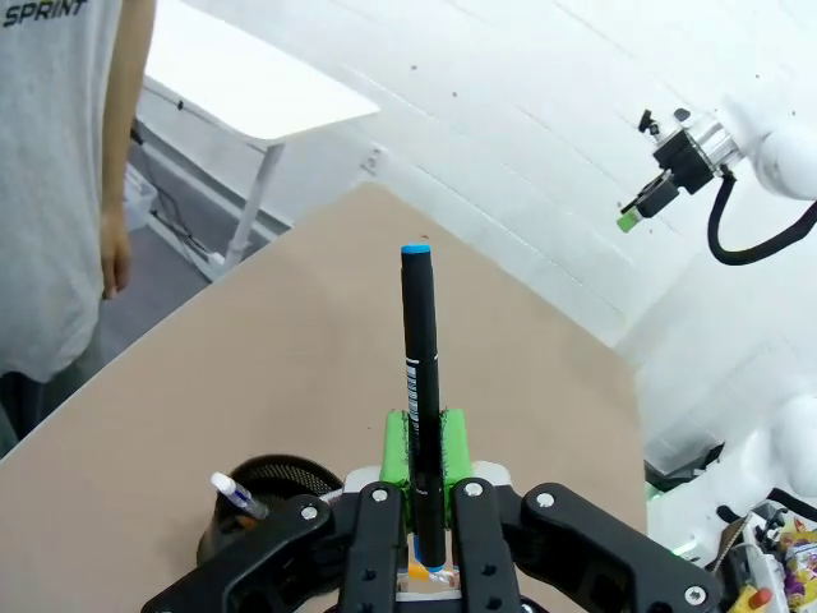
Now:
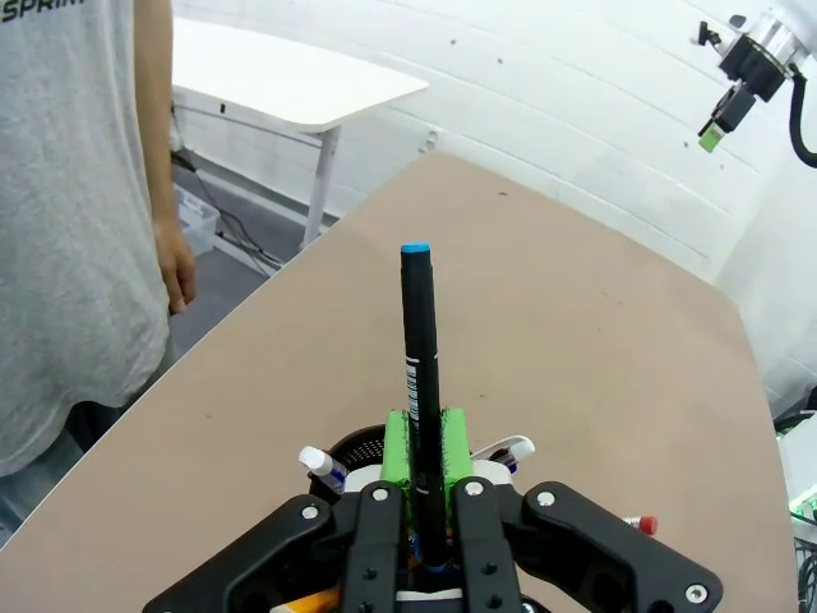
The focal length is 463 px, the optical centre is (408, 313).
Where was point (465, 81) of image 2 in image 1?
[418, 107]
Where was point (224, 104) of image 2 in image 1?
[182, 101]
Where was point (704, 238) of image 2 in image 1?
[620, 294]
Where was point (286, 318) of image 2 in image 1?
[209, 334]
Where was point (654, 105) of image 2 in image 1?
[595, 162]
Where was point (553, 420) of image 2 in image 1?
hidden
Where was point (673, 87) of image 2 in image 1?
[617, 148]
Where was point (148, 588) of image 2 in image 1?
[74, 560]
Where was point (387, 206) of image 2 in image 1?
[315, 235]
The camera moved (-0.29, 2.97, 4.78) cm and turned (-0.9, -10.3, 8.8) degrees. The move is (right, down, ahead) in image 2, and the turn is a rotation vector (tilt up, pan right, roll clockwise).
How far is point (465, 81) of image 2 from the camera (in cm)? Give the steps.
In image 1: (418, 107)
Lens distortion: too large to triangulate
Depth by eye ≈ 151.7 cm
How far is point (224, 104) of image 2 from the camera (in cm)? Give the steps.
In image 1: (182, 101)
Lens distortion: too large to triangulate
Depth by eye ≈ 68.5 cm
